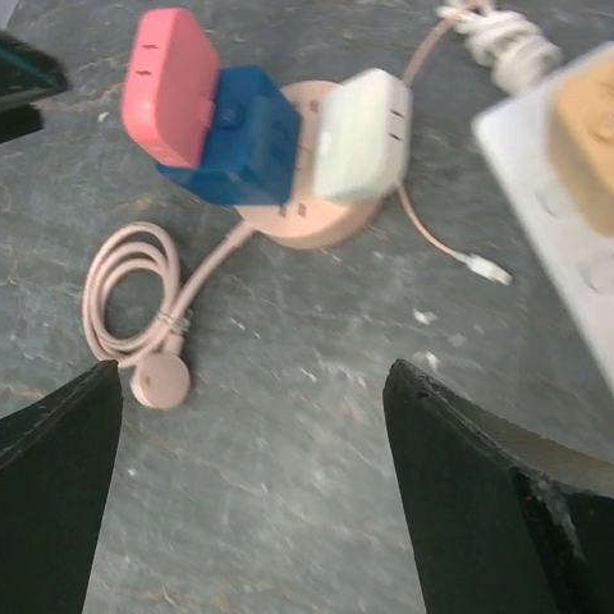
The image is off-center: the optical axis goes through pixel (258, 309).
Question: Relative to the gripper's fingertips, what are the x, y and z of the white adapter? Camera axes x right, y up, z backward; units centimetres.
Answer: (5.6, 10.6, -13.4)

Question: What is the position of the blue cube plug in centimetres, measured from the camera along the axes x right, y up, z backward?
Answer: (-0.8, 7.0, -29.2)

Question: Report x, y, z in centimetres for the pink socket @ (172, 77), relative to the camera, with axes x right, y up, z backward.
Answer: (-3.9, 10.6, -25.2)

